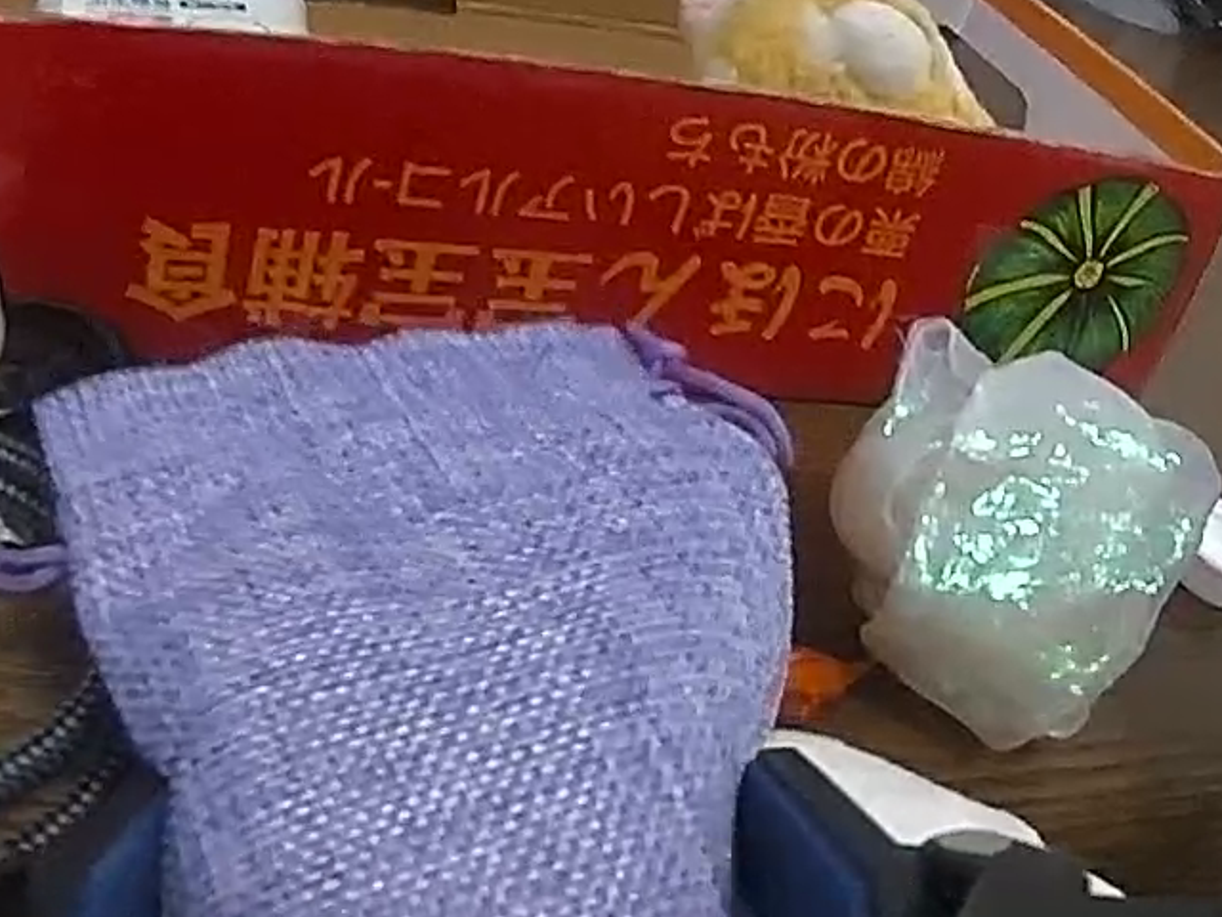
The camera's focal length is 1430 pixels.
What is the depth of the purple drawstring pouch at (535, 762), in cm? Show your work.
Real size ≈ 6.1 cm
Edges: (171, 800), (760, 740)
Size in the image = sqrt((760 - 171)^2 + (800 - 740)^2) = 592 px
Distance from the camera = focal length * real size / size in the image = 1430 * 6.1 / 592 = 14.7 cm
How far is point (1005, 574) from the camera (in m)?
0.200
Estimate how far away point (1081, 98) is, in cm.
34.7
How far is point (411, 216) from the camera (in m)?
0.257
